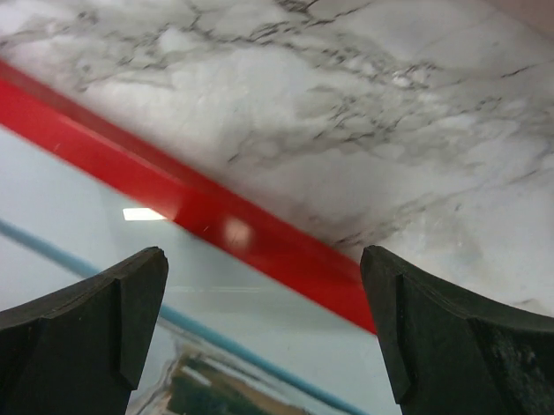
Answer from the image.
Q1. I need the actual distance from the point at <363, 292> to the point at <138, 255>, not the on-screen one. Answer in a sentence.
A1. The direct distance between the point at <363, 292> and the point at <138, 255> works out to 104 millimetres.

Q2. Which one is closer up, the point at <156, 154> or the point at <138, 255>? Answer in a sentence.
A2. Between the point at <156, 154> and the point at <138, 255>, the lens is nearest to the point at <138, 255>.

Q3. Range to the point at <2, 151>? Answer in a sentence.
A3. Seen from the camera, the point at <2, 151> lies at a depth of 175 millimetres.

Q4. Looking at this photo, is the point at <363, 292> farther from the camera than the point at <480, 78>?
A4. Yes.

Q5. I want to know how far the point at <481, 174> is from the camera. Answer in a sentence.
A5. From where the picture was taken, the point at <481, 174> is about 154 millimetres away.

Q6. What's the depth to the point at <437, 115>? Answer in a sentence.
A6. Along the camera's viewing axis, the point at <437, 115> is 147 millimetres out.

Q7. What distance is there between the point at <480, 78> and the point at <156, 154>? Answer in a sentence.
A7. A straight line from the point at <480, 78> to the point at <156, 154> would be 144 millimetres long.

